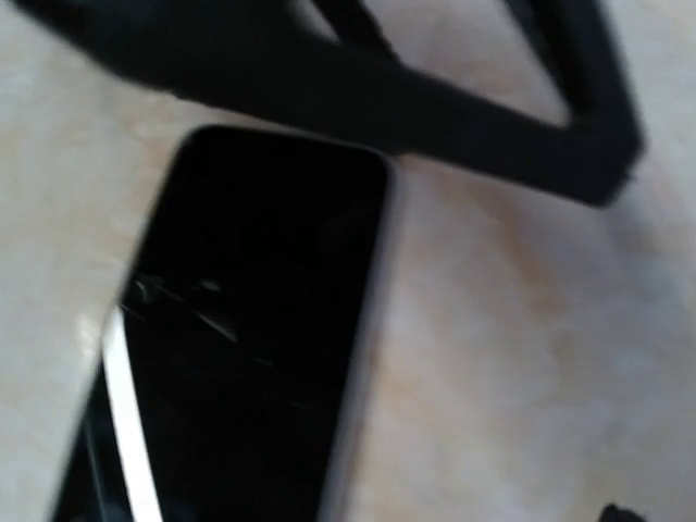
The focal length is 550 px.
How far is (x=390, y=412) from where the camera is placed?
144 mm

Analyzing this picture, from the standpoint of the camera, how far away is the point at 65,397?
0.479ft

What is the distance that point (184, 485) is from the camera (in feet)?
0.44

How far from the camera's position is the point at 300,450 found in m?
0.14

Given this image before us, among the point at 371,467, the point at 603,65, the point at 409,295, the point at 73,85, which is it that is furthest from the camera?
the point at 73,85

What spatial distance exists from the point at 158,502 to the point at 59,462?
32mm

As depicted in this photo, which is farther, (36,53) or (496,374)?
(36,53)

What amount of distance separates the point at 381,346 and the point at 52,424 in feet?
0.31

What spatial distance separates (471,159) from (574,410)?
9.8 centimetres

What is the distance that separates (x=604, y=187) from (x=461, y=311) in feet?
0.24

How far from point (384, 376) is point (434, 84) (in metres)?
0.10

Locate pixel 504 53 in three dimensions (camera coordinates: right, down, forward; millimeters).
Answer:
(62, -79, 199)

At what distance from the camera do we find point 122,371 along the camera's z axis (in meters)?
0.15

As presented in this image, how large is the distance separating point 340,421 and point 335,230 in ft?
0.18

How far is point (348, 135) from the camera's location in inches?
2.55

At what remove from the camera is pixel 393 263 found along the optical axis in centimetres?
16.3

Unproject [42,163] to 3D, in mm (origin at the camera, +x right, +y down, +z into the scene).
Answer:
(-106, -35, 181)

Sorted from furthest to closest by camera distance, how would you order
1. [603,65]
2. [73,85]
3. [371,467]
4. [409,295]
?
[73,85]
[409,295]
[371,467]
[603,65]

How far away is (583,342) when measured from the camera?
5.95 inches

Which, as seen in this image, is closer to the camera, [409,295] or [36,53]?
[409,295]

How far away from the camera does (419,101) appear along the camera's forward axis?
0.221 feet

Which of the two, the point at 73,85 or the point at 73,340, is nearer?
the point at 73,340

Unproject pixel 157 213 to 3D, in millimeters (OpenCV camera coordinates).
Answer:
(-57, -15, 166)
